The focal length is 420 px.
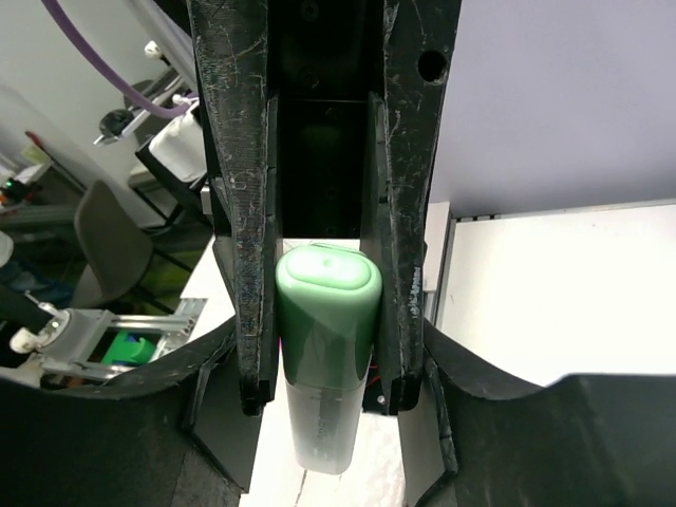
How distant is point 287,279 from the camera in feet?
0.301

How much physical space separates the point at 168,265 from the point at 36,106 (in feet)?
3.516

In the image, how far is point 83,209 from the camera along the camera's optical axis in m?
1.550

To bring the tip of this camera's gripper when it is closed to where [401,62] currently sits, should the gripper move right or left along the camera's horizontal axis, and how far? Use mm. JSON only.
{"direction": "right", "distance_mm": 19}

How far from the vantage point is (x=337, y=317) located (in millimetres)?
94

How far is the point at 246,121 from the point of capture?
0.319 feet

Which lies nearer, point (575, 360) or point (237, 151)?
point (237, 151)

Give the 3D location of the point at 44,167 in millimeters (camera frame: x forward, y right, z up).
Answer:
(2354, -1737, 478)

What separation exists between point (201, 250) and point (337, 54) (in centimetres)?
246.4

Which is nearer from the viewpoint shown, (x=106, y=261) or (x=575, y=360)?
(x=575, y=360)

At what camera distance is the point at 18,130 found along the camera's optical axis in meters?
2.297

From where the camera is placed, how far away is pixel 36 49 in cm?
212.2

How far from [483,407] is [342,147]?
0.359ft

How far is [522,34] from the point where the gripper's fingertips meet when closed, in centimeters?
50.8

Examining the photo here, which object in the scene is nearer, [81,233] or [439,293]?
[439,293]

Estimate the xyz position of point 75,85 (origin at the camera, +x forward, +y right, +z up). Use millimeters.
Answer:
(2278, -1511, 920)

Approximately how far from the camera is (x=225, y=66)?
99 millimetres

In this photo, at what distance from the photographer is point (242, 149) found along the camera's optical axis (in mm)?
96

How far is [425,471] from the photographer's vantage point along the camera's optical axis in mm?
78

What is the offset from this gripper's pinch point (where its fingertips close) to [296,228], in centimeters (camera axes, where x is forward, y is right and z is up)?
(0.5, -1.3, 2.7)

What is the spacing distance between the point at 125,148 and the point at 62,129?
13.56 inches

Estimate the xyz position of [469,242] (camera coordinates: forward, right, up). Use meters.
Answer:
(0.703, 0.207, 0.014)

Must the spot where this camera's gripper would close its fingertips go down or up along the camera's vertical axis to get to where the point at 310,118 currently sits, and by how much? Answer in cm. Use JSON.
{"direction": "up", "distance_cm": 6.2}

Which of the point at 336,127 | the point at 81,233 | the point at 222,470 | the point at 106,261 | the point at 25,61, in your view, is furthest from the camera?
the point at 25,61

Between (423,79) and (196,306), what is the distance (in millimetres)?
877

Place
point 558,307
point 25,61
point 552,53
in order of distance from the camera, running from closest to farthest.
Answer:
point 552,53 < point 558,307 < point 25,61

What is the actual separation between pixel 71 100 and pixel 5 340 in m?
1.891
